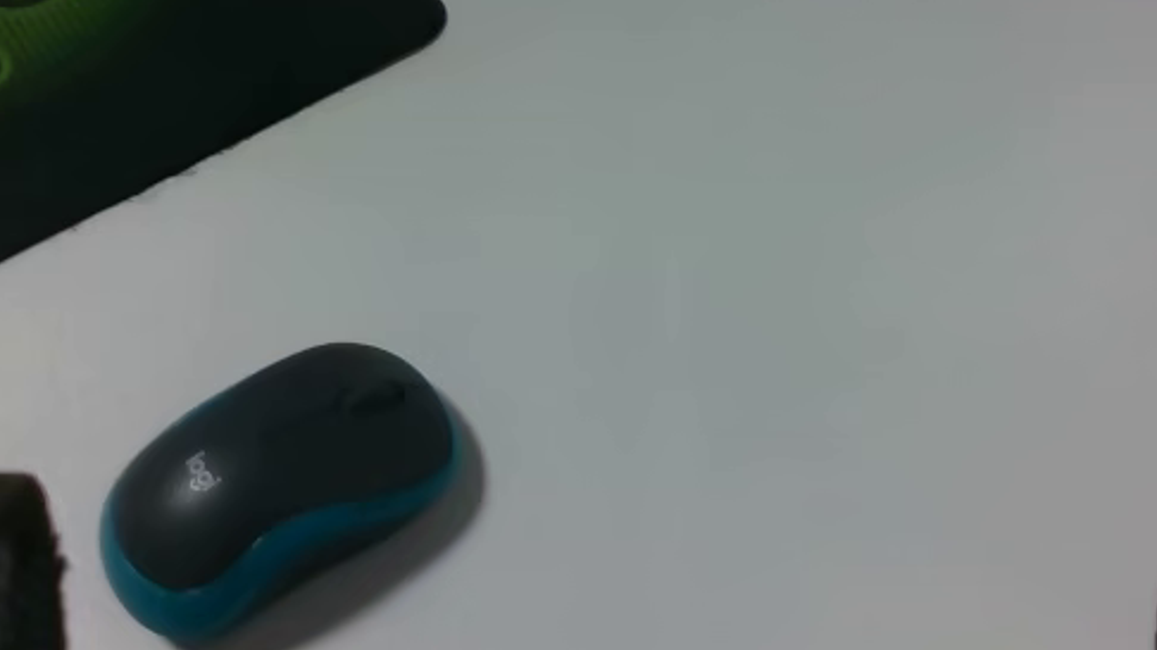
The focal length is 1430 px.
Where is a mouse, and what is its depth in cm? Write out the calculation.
Location: (284, 491)
Opposite edges: (111, 581), (431, 388)
Size in pixels = √((431 - 111)² + (581 - 388)²) = 374 px
True size ≈ 9.6 cm
Distance from the camera = focal length × true size / size in pixels = 1430 × 9.6 / 374 = 36.7 cm
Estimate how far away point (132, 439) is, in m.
0.424
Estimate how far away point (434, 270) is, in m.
0.453
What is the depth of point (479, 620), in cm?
38.1
